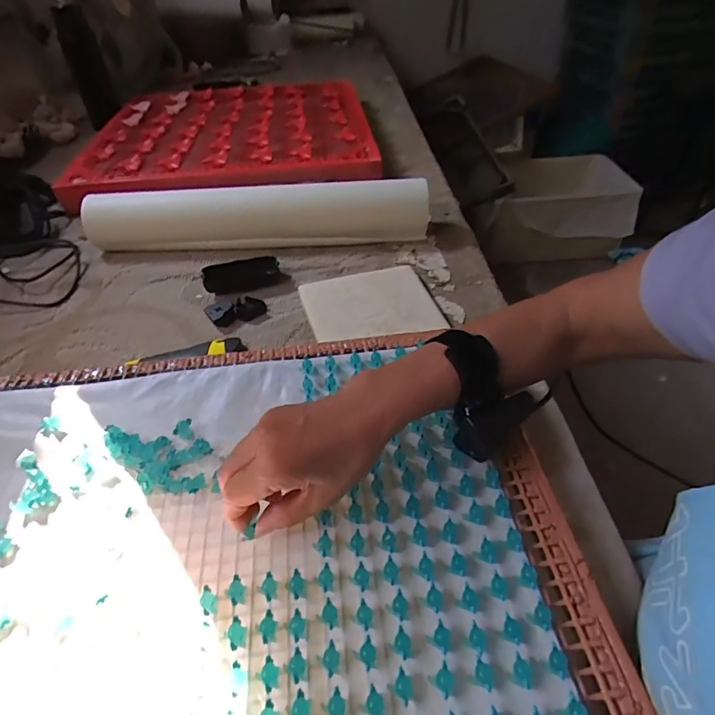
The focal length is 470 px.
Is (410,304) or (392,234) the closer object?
(410,304)

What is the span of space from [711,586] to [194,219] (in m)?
0.722

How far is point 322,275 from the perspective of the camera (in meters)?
0.696

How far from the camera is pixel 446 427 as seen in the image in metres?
0.406

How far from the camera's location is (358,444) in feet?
1.041

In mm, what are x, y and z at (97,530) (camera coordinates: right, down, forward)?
(-207, 138, 371)

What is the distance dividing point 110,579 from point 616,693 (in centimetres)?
34.3

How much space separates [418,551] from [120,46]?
1.566 m

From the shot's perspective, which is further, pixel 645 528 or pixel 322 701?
pixel 645 528

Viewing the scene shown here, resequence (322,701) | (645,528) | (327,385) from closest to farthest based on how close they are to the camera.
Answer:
(322,701), (327,385), (645,528)

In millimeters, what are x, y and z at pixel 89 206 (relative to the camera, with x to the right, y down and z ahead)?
(-405, -228, 704)

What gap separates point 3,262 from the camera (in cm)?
72.4

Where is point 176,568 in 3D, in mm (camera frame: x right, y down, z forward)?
(-135, 157, 347)

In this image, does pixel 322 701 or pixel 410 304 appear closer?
pixel 322 701

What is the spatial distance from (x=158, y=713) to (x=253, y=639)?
0.068 meters

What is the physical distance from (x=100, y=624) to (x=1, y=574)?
93 mm

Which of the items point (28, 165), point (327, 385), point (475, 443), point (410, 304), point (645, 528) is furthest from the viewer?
point (28, 165)

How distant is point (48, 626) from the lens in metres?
0.322

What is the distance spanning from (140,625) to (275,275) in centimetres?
48.6

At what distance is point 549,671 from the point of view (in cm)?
28.5

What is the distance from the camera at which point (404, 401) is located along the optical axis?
33.0cm

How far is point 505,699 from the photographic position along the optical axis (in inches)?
10.96

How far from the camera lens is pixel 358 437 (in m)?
0.317
